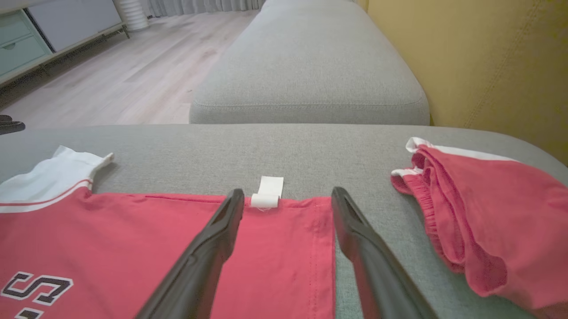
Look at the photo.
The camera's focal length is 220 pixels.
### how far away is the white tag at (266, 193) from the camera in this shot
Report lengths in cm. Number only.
23.3

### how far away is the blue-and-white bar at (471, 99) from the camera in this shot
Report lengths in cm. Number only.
not in this picture

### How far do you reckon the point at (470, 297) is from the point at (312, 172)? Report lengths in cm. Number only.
17.4

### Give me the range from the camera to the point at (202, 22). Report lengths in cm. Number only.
264.6

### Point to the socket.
socket not found

